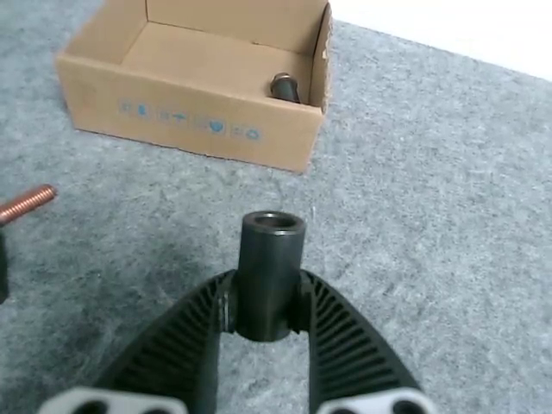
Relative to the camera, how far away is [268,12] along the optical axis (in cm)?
32.2

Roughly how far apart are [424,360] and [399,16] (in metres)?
0.33

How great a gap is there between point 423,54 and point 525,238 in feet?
0.70

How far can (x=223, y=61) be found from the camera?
31.9 cm

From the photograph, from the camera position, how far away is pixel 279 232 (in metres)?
0.11

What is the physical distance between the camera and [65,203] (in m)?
0.21

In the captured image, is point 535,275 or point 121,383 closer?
point 121,383

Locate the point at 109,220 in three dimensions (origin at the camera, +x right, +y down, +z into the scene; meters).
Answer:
(-0.096, 0.007, 0.212)

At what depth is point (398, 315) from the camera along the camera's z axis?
207mm

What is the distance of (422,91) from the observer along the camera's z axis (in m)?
0.34

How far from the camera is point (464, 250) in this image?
242 mm

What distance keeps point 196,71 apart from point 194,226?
5.79 inches

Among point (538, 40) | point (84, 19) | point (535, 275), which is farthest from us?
point (538, 40)

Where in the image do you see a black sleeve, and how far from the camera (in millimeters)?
[272,260], 108 millimeters

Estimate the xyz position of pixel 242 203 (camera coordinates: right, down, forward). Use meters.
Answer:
(-0.026, -0.003, 0.235)

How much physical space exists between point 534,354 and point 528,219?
10.1 centimetres

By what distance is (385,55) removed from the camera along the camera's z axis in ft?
1.22

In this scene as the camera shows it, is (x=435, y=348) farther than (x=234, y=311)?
Yes
